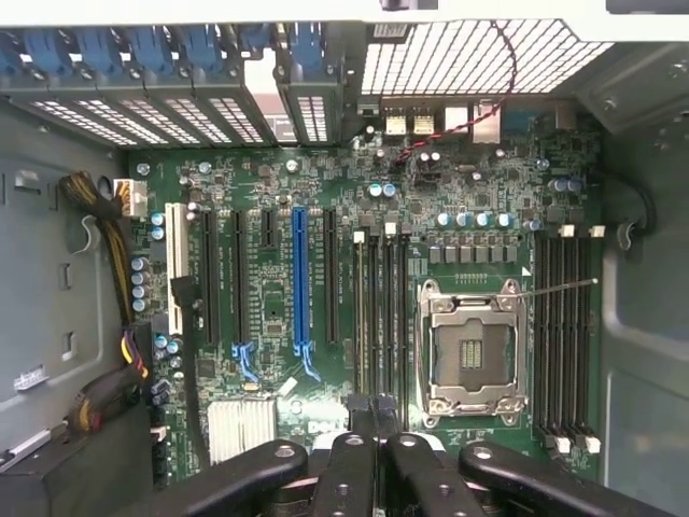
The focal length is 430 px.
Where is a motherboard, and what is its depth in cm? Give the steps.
Pixel: (352, 271)
Edge pixels: (135, 298), (597, 292)
Apparent size = √((597 − 135)² + (298 − 292)²) = 462 px
Real size ≈ 31.9 cm
Distance = focal length × real size ÷ apparent size = 430 × 31.9 ÷ 462 = 29.7 cm
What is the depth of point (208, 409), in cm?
28.7
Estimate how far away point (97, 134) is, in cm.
24.5
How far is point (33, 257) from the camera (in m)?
0.21
